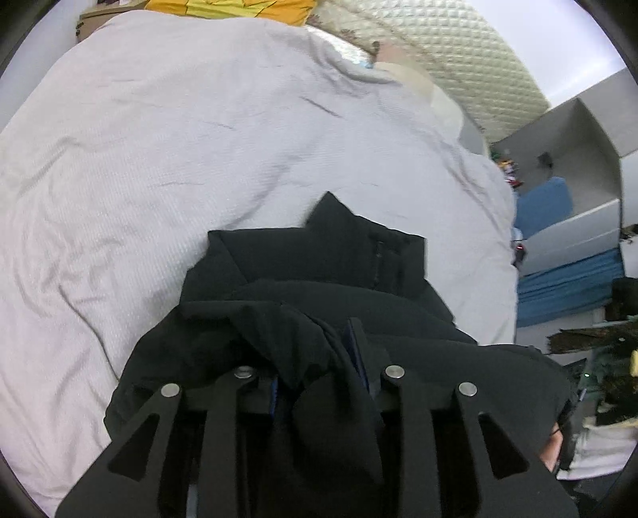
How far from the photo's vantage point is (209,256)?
0.240 meters

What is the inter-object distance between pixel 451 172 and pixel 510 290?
472 mm

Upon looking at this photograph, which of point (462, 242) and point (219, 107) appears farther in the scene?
point (462, 242)

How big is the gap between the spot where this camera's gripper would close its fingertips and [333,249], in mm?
183

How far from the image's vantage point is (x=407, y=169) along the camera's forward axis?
1.729 ft

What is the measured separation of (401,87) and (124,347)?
798 millimetres

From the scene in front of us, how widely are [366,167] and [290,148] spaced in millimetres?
165

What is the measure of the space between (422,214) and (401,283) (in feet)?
0.775

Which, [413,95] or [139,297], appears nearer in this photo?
[139,297]

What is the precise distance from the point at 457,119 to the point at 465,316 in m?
0.692

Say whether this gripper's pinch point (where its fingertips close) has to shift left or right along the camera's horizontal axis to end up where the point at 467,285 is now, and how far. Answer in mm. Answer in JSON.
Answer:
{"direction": "right", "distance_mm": 377}

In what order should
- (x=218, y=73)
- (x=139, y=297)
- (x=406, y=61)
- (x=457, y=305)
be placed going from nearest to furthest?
(x=139, y=297), (x=218, y=73), (x=457, y=305), (x=406, y=61)

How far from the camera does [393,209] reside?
1.528 ft

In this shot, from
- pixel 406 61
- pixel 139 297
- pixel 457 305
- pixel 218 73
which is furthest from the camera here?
pixel 406 61

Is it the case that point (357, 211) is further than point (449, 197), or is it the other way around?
point (449, 197)

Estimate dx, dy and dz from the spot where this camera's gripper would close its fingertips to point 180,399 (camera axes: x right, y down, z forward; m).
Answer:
(-0.045, 0.010, -0.068)

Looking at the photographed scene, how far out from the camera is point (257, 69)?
1.186ft

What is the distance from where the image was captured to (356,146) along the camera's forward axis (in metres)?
0.467

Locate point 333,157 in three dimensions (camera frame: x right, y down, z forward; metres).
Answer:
(0.030, -0.196, 0.427)

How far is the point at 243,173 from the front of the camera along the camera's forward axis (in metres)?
0.331

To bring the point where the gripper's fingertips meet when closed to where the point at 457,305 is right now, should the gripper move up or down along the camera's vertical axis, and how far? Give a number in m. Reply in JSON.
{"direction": "down", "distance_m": 0.064}

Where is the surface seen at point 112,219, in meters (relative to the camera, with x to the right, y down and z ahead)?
(-0.265, -0.056, 0.232)

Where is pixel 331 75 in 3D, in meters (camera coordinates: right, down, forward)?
(0.033, -0.435, 0.445)

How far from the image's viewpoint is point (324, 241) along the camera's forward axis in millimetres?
302

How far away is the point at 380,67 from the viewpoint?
57.7 cm

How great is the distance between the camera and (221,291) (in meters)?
0.228

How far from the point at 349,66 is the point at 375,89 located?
97 mm
